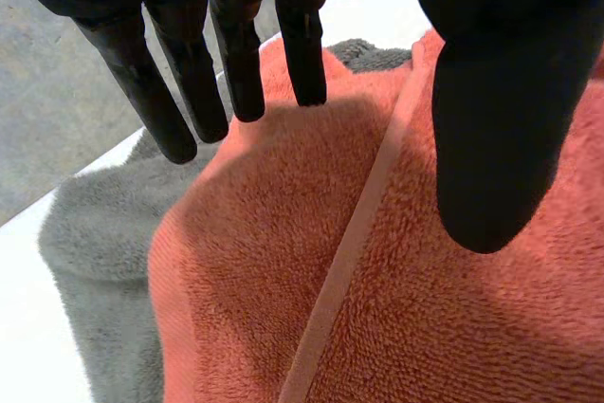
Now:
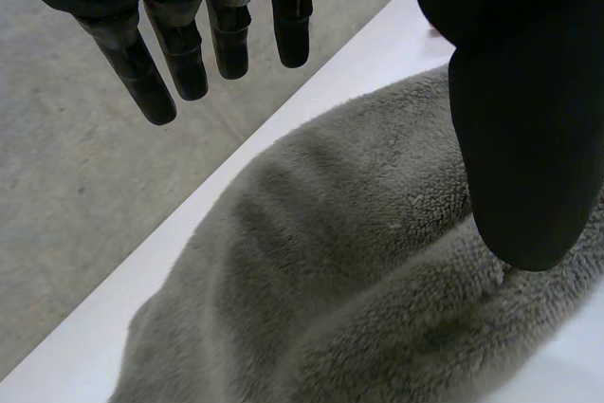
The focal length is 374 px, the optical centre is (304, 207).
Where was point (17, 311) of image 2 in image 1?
[53, 148]
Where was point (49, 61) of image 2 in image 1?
out of view
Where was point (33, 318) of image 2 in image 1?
[65, 157]
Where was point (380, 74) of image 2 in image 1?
[397, 0]
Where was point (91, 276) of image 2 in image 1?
[113, 134]
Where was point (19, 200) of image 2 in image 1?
[60, 55]
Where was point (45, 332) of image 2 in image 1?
[74, 171]
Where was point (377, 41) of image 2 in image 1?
out of view
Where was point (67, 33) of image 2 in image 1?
out of view
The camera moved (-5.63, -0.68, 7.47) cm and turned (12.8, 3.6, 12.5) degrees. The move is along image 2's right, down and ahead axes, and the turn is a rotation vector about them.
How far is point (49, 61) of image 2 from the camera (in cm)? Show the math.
In image 1: out of view, so can't triangulate
Depth by eye ≈ 42.2 cm
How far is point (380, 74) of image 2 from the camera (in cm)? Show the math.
In image 1: (397, 0)
Lens distortion: small
With the camera's turn undone = (397, 0) rotated by (-12.8, -3.6, -12.5) degrees = (332, 89)
Disparity in x = 332 - 380 = -48 px
Pixels from centre = 332 - 304 = 28 px
Depth = (focal length · move right - pixels from centre · move ahead) / disparity = (374 · (-5.63) - 28 · 7.47) / (-48) = (-2105.62 - 209.16) / (-48) = -2314.78 / (-48) = 48.2 cm
